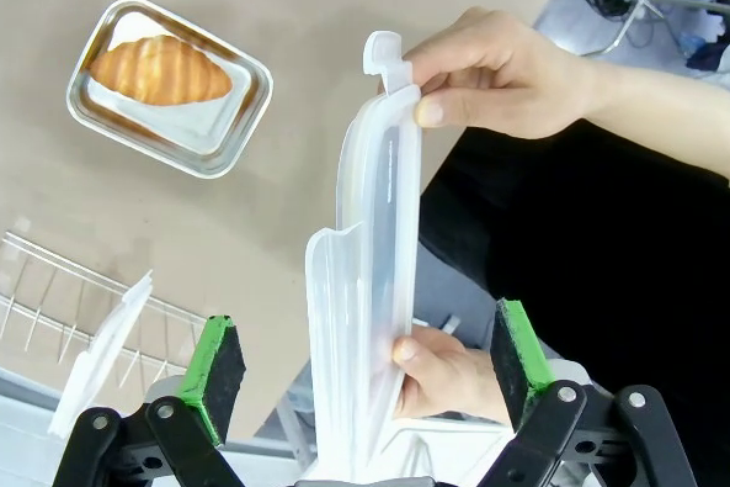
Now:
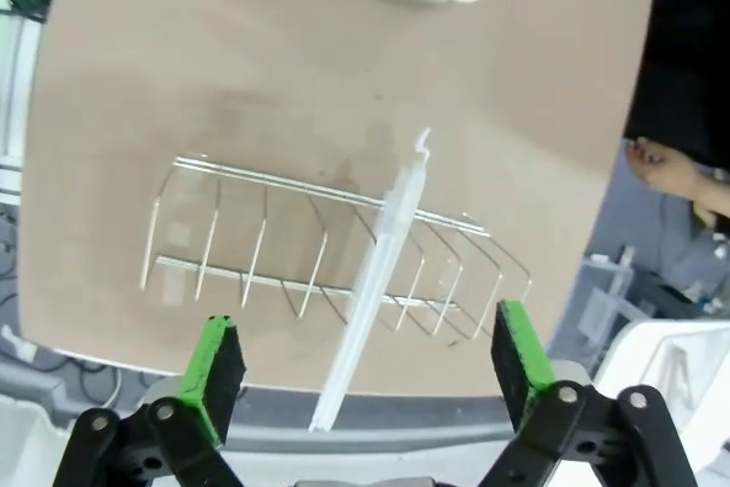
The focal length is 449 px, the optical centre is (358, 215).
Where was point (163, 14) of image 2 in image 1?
[8, 130]
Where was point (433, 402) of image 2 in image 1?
hidden
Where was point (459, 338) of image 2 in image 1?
hidden
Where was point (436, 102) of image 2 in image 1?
[190, 232]
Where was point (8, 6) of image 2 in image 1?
out of view
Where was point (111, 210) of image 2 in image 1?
out of view
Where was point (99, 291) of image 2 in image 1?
out of view
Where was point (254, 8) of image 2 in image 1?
[68, 141]
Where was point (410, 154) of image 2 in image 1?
[164, 264]
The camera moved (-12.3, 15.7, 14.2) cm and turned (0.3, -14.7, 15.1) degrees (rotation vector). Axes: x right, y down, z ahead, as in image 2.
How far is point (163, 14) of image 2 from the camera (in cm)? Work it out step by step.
Match in image 1: (8, 130)
Lens distortion: too large to triangulate
Estimated depth ≈ 30.7 cm
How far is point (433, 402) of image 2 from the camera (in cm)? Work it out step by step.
Match in image 1: hidden, so can't triangulate
Estimated depth ≈ 170.9 cm
